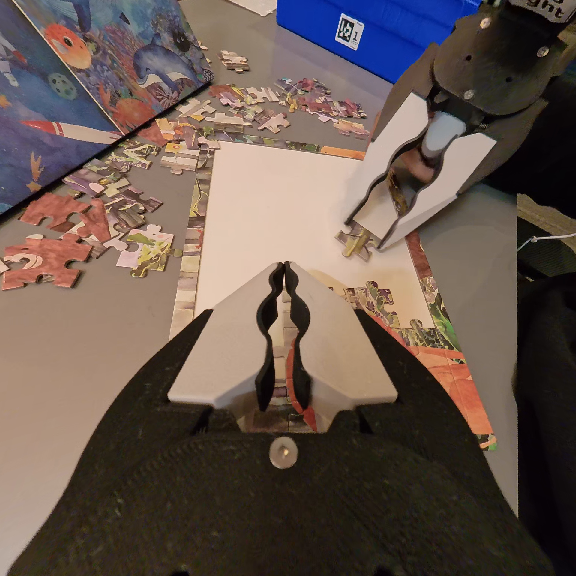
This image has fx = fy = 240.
1. Which of these two is further from the camera: the blue box @ <374, 37>, the white board @ <280, 202>?
The blue box
2. Which of these two is further from the camera: the surface at <483, 321>, the surface at <274, 23>?
The surface at <274, 23>
3. Which of these two is further from the camera: the surface at <49, 253>, the surface at <441, 306>?
The surface at <441, 306>
4. Which of these two is further from the camera: the surface at <445, 51>, the surface at <56, 497>?
The surface at <445, 51>
5. Based on this photo, what's the distance between the white board @ <280, 202> and the blue box @ <374, 37>? Give it in mm.
353 millimetres
6. Is the surface at <341, 207> nearer than 600 millimetres to the camera or not?
Yes
